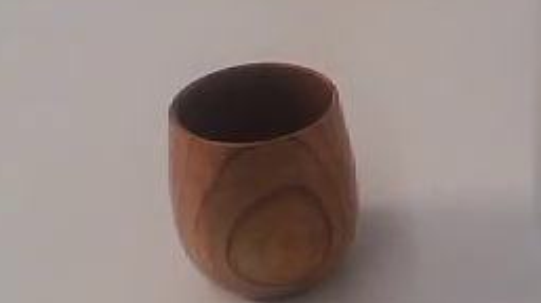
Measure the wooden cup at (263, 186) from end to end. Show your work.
Real size: about 9.2 cm
Opposite edges: (258, 63), (268, 297)
Apparent size = sqrt((268 - 258)^2 + (297 - 63)^2) = 234 px
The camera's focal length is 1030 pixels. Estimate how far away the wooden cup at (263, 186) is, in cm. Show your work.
Distance from the camera = focal length * real size / apparent size = 1030 * 9.2 / 234 = 40.5 cm
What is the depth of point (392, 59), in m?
0.585
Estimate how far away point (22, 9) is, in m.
0.680
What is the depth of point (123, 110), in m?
0.552
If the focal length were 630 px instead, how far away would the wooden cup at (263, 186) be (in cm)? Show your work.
Distance from the camera = focal length * real size / apparent size = 630 * 9.2 / 234 = 24.8 cm
